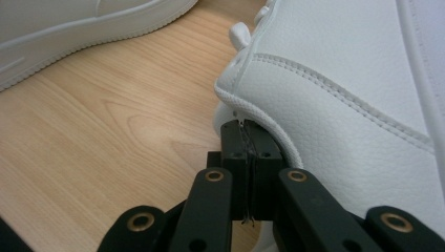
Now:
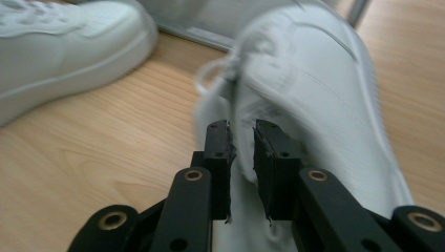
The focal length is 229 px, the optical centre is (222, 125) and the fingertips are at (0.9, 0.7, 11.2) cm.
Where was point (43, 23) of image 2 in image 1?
out of view
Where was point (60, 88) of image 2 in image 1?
[100, 32]
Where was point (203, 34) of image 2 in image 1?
out of view
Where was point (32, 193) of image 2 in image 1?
[75, 147]
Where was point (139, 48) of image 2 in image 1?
out of view
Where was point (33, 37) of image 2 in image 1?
out of view
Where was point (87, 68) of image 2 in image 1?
[133, 9]
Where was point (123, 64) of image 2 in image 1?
[169, 8]
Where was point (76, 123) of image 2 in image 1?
[119, 72]
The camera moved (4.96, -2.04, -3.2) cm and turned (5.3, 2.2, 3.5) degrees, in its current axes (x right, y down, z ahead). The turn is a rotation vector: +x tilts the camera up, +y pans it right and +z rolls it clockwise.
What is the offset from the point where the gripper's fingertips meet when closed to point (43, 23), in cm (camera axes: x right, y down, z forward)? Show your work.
Same point in image 1: out of view, so can't triangulate
Estimated depth ≈ 21.2 cm
Right of the camera ≈ -16.7 cm
Down from the camera ≈ -9.6 cm
From the fingertips = (right, down, depth) − fingertips = (-16.7, -9.6, 21.2) − (0.9, 0.7, 11.2) = (-17.6, -10.3, 10.0) cm
If I closed now, would that point be between the fingertips? no
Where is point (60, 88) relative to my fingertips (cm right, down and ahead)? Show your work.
Same point in image 1: (100, 32)
Lens distortion: small
Corrected for the turn = (100, 32) rotated by (-5.3, -2.2, -3.5) degrees = (88, 62)
Parallax in x = 88 − 60 = 28 px
Pixels from centre = 88 − 222 = -134 px
Depth = (focal length × move right − pixels from centre × move ahead) ÷ parallax = (229 × 4.96 − (-134) × (-3.2)) ÷ 28 = (1135.84 − 428.8) ÷ 28 = 707.04 ÷ 28 = 25.3 cm
Right of the camera = (x − centre x) × depth ÷ focal length = (60 − 222) × 25.3 ÷ 229 = -17.9 cm
Down from the camera = (y − centre y) × depth ÷ focal length = (88 − 125) × 25.3 ÷ 229 = -4.1 cm
From the fingertips = (right, down, depth) − fingertips = (-17.9, -4.1, 25.3) − (0.9, 0.7, 11.2) = (-18.8, -4.8, 14.1) cm
If I closed now, would that point be between the fingertips? no
